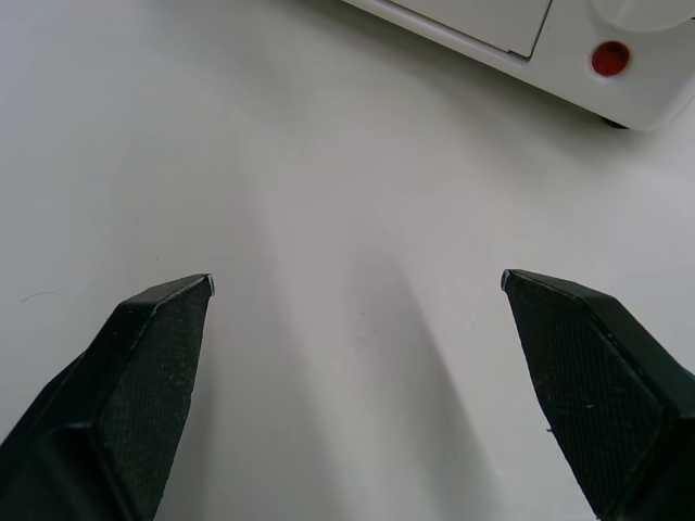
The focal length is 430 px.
Operator: Camera-to-spot at (276, 224) range in centimetres? A rough figure will do.
Robot: 17 centimetres
Operator: Say whether the spot at (396, 299) is located less than 25 centimetres from the camera that shot this. (yes/no)
Robot: yes
Operator: Which of the two, the spot at (346, 316) or the spot at (436, 462), is further from the camera?
Robot: the spot at (346, 316)
Operator: what is distance between the spot at (462, 103) and the spot at (436, 462)
Report lengths in centimetres. A rough figure will do.
Robot: 15 centimetres
